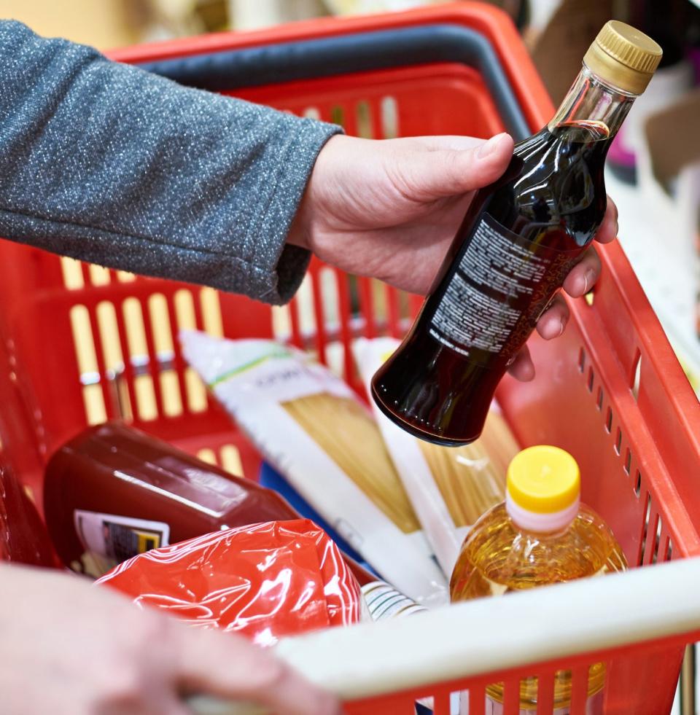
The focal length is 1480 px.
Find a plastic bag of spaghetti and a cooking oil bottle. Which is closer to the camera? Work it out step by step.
Plastic bag of spaghetti: at (322, 452), depth: about 86.0 cm
Cooking oil bottle: at (537, 553), depth: about 70.2 cm
Comparison: 70.2 < 86.0
Closer to the camera: cooking oil bottle
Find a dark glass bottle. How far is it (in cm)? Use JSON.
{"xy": [515, 251], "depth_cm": 66.7}
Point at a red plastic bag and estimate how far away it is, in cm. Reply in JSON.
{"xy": [246, 580], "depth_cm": 65.1}
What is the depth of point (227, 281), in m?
0.801
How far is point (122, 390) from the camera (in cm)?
98.9
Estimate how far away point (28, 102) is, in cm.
76.2
